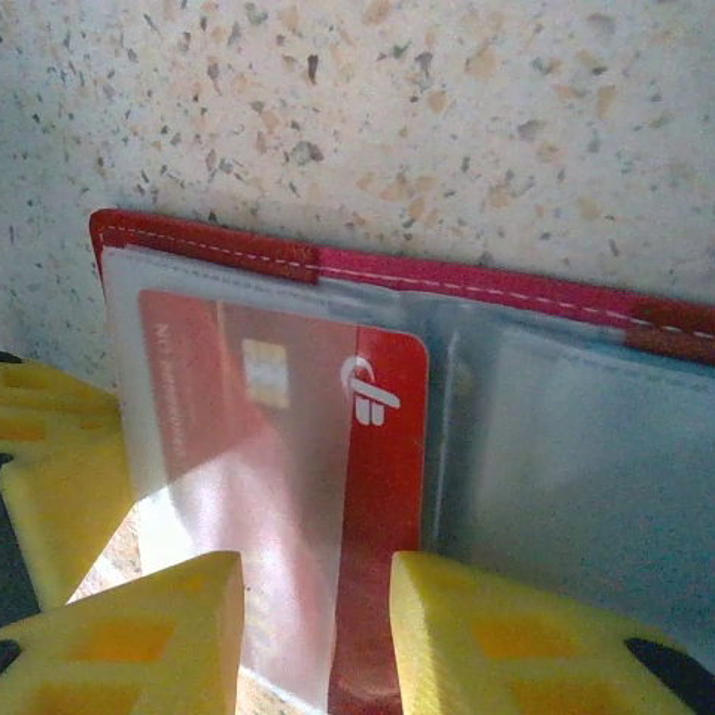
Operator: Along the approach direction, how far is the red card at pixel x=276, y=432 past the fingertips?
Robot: 0.016 meters
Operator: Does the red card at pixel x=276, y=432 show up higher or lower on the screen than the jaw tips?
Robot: higher
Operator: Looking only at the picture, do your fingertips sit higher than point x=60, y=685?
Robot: yes
